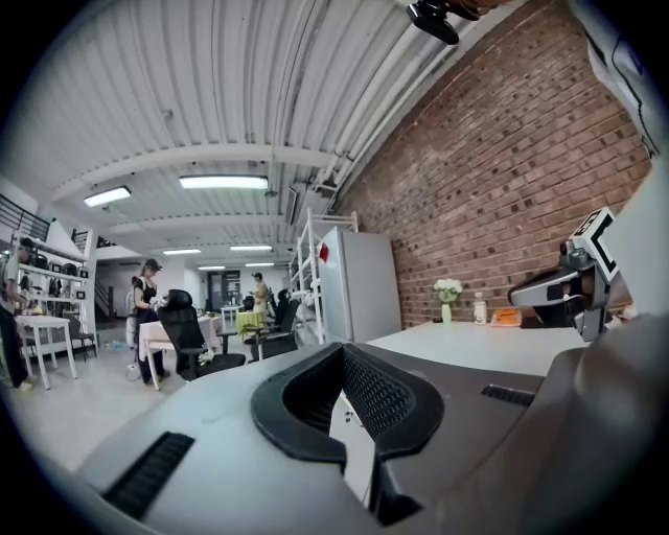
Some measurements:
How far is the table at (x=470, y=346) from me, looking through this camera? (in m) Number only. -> 0.50
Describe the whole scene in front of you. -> I see a large indoor workspace with a corrugated white ceiling, bright strip lights and a brick wall on the right. A white table by the wall holds a vase of white flowers, a small white bottle and an orange item, with a tall pale cabinet or fridge beyond it. Farther back on the left, a few people in caps stand among tables, black office chairs and shelves.
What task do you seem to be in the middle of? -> No clear task is under way, as my view only shows a workspace and a table with a few items on it.
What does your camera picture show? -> It shows a wide fisheye view of a workshop-like room with a brick wall, a white table with flowers on it, office chairs and a few people in the background.
